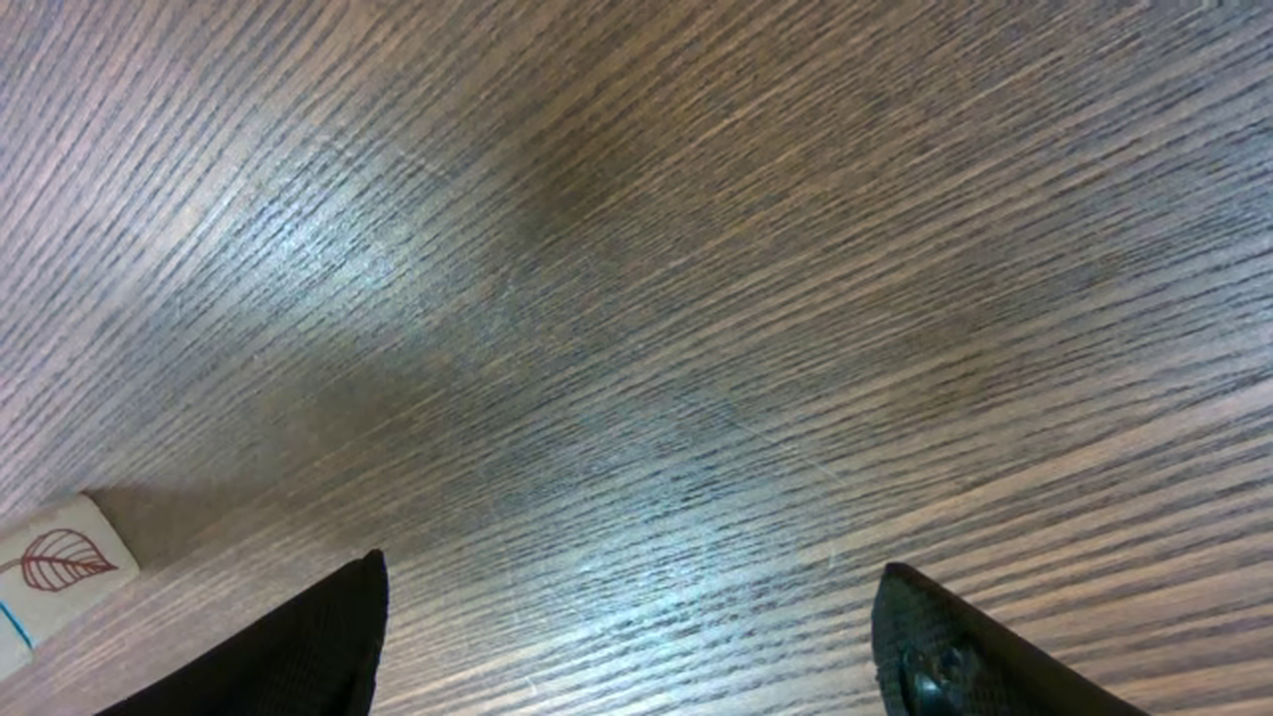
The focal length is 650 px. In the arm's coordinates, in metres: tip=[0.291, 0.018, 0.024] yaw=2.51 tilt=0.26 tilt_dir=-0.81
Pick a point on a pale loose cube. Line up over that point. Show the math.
Pale loose cube: pixel (56, 563)
Spot straight below the gripper: (678, 464)
Gap right in the picture: about -0.171 m
Gap up in the picture: about -0.054 m
Picture right, in the arm's axes = (cos(yaw), sin(yaw)) = (cos(2.51), sin(2.51)) = (-0.807, 0.590)
Picture up, in the arm's axes = (-sin(yaw), cos(yaw)) = (-0.590, -0.807)
Move = gap right * picture right + gap up * picture up = -0.171 * (-0.807, 0.590) + (-0.054) * (-0.590, -0.807) = (0.170, -0.057) m
New position = tip + move = (0.291, 0.018) + (0.170, -0.057) = (0.461, -0.039) m
Distance to move = sqrt(0.170^2 + (-0.057)^2) = 0.179 m
Lined up before the move (within 0.02 m)? 0.179 >= 0.02, so no
